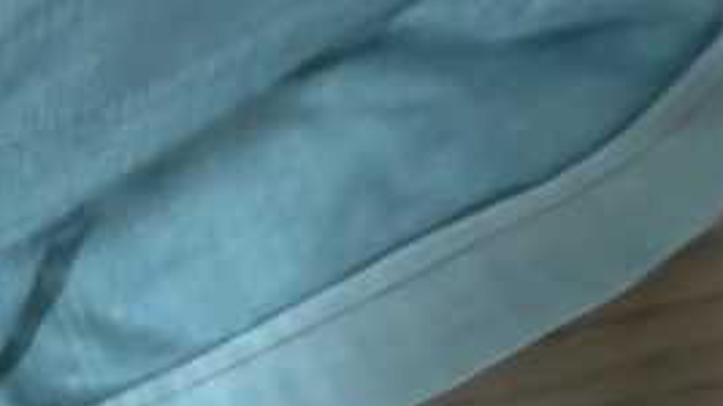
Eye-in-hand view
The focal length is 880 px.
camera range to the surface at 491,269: 197 mm
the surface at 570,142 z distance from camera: 192 mm
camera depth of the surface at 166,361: 217 mm
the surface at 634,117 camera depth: 189 mm
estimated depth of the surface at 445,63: 196 mm
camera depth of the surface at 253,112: 206 mm
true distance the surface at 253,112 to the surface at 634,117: 84 mm
